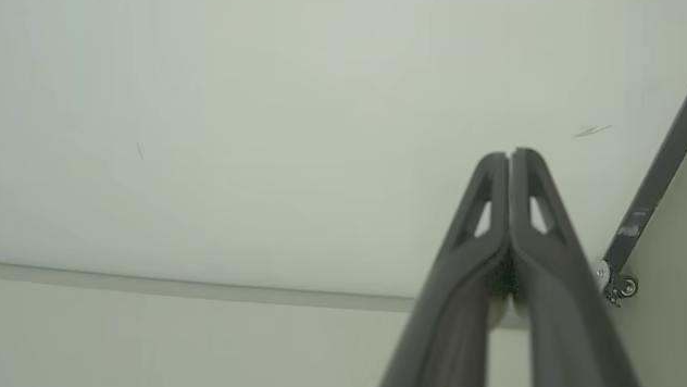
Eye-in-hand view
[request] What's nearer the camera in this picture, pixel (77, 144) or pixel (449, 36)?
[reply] For pixel (77, 144) versus pixel (449, 36), closer to the camera is pixel (449, 36).
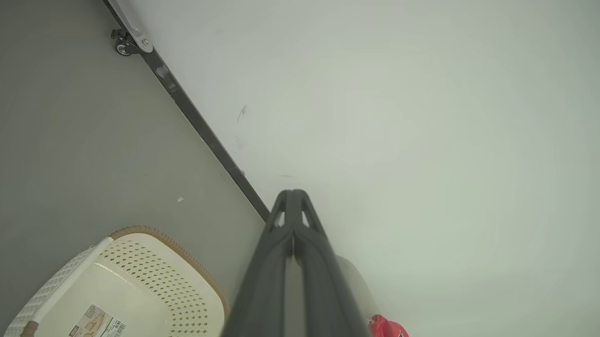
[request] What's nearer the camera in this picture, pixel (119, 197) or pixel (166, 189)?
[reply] For pixel (119, 197) versus pixel (166, 189), closer to the camera is pixel (119, 197).
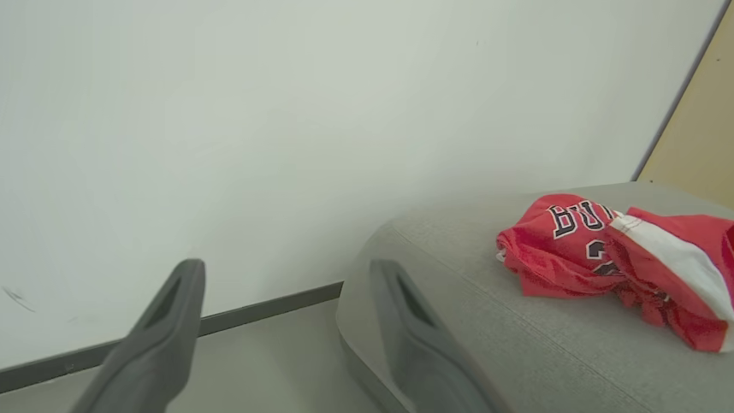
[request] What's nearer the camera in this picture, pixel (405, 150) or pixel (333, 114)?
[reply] For pixel (405, 150) versus pixel (333, 114), closer to the camera is pixel (333, 114).
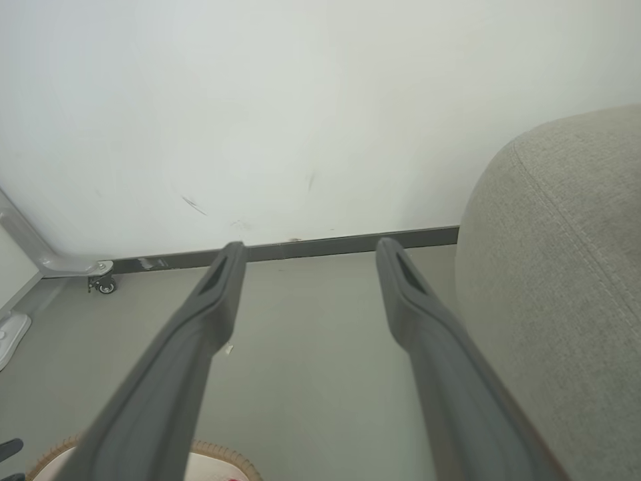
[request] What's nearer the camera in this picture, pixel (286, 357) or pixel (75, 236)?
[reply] For pixel (286, 357) versus pixel (75, 236), closer to the camera is pixel (286, 357).
